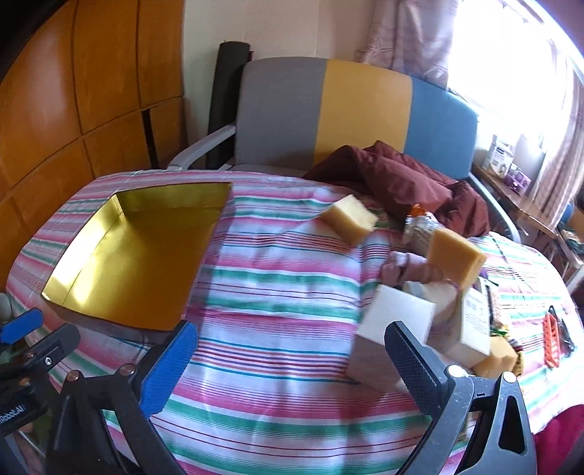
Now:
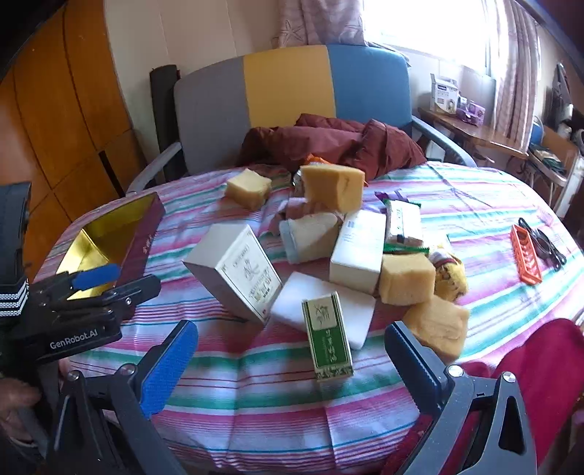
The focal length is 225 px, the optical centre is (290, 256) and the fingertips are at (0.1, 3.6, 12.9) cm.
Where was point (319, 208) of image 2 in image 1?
[436, 274]
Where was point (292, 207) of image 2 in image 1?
[414, 265]
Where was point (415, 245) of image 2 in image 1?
[498, 327]
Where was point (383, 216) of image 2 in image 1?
[482, 295]
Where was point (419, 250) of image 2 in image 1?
[500, 332]
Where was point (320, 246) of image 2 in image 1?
[439, 318]
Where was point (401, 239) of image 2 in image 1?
[491, 320]
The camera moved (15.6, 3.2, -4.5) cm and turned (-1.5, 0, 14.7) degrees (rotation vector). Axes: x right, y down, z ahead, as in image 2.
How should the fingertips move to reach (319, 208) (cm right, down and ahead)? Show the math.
Match in image 1: (436, 274)
Lens distortion: too large to triangulate
Estimated depth ≈ 29.6 cm
Right of the camera = (x - centre x) * depth / focal length = (319 - 290) * 29.6 / 225 = 3.8 cm
Down from the camera = (y - centre y) * depth / focal length = (208 - 256) * 29.6 / 225 = -6.3 cm
Offset = (right, down, depth) - fingertips = (3.8, -6.3, 29.6) - (0.1, 3.6, 12.9) = (3.7, -9.9, 16.7) cm
Between the fingers? no
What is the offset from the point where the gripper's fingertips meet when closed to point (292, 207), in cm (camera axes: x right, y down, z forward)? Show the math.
Match in image 1: (414, 265)
Lens distortion: too large to triangulate
Estimated depth ≈ 31.8 cm
Right of the camera = (x - centre x) * depth / focal length = (292 - 290) * 31.8 / 225 = 0.3 cm
Down from the camera = (y - centre y) * depth / focal length = (207 - 256) * 31.8 / 225 = -6.9 cm
Offset = (right, down, depth) - fingertips = (0.3, -6.9, 31.8) - (0.1, 3.6, 12.9) = (0.2, -10.5, 18.9) cm
Between the fingers? no
